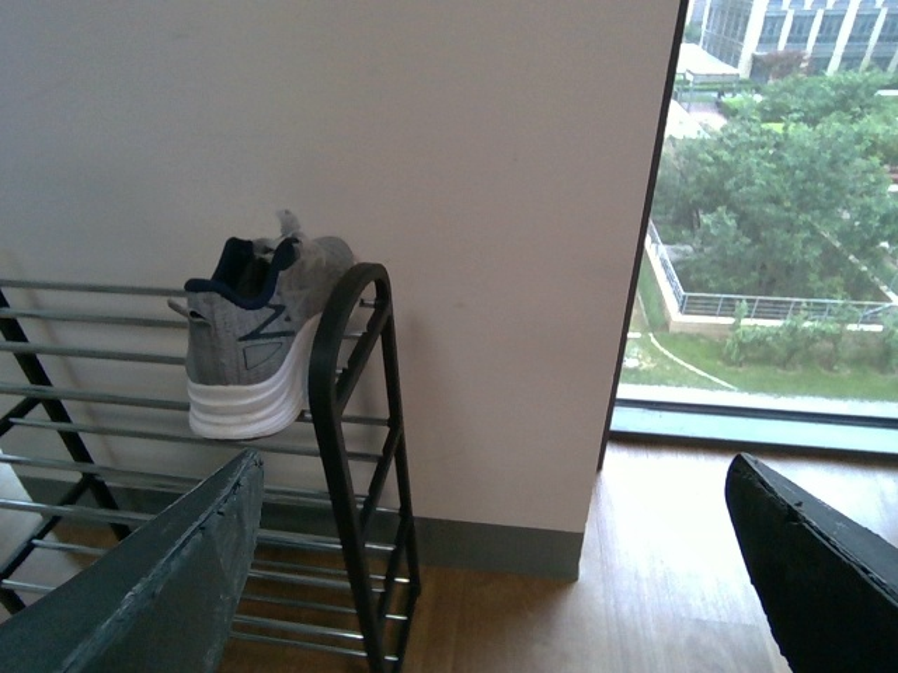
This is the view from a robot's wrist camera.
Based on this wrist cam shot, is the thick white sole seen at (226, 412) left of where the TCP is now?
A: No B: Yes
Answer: B
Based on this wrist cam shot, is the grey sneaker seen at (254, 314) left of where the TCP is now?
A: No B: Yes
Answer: B
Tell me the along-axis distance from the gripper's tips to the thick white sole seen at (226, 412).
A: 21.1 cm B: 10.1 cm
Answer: A
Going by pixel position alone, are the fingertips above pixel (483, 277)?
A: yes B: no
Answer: B
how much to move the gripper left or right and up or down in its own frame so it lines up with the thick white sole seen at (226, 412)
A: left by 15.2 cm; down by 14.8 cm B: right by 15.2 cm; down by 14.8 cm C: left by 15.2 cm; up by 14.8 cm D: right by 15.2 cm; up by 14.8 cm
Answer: A
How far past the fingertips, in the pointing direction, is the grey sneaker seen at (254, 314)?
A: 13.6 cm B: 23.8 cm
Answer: B
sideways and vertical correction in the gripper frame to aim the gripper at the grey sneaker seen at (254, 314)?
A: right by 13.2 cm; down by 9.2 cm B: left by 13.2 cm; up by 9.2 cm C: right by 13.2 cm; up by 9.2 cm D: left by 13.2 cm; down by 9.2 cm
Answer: D
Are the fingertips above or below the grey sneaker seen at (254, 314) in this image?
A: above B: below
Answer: B
